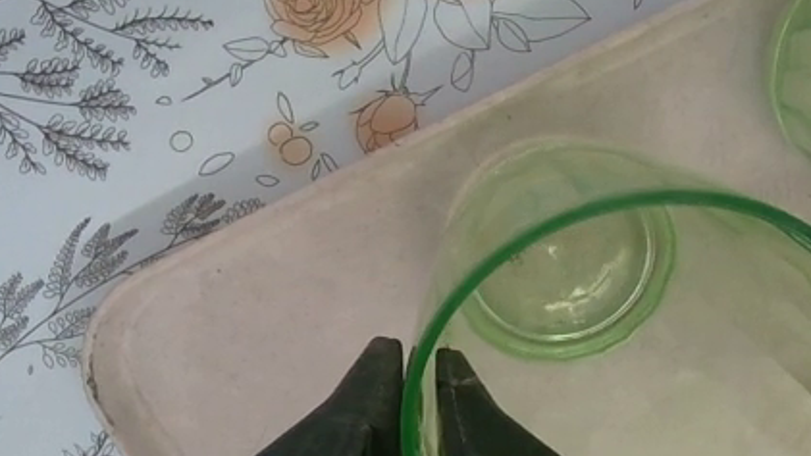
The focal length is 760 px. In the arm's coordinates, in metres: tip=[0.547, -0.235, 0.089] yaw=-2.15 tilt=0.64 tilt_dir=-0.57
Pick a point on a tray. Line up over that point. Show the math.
Tray: pixel (222, 343)
Where the gripper would land: (421, 273)
Gap right in the image ≈ -0.060 m
Gap up in the image ≈ -0.022 m
Image right, in the arm's axes = (cos(yaw), sin(yaw)) = (cos(-2.15), sin(-2.15)) = (-0.547, -0.837)
Image up, in the arm's axes = (-sin(yaw), cos(yaw)) = (0.837, -0.547)
Move = gap right * image right + gap up * image up = -0.060 * (-0.547, -0.837) + (-0.022) * (0.837, -0.547) = (0.014, 0.062) m
Goal = tip + move = (0.547, -0.235) + (0.014, 0.062) = (0.561, -0.173) m
Length of the move = sqrt(0.014^2 + 0.062^2) = 0.064 m
Already lined up (within 0.02 m)? 0.064 >= 0.02, so no
